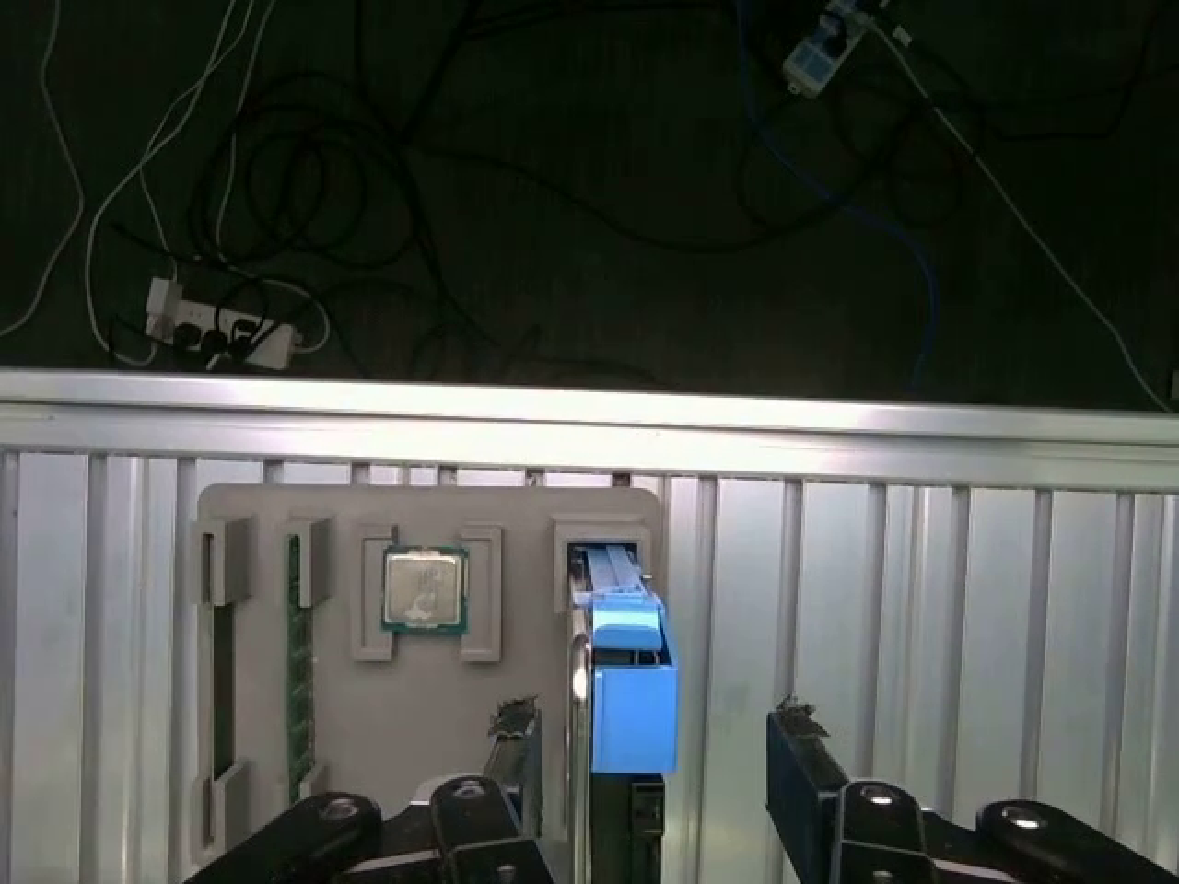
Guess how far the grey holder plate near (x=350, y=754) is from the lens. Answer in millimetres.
about 324 millimetres
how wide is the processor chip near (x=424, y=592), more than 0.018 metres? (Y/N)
Y
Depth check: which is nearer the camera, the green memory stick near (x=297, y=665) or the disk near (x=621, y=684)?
the disk
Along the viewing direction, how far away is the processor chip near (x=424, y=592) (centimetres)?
about 31.1 centimetres
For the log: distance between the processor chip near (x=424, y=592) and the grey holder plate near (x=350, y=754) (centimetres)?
about 8.5 centimetres
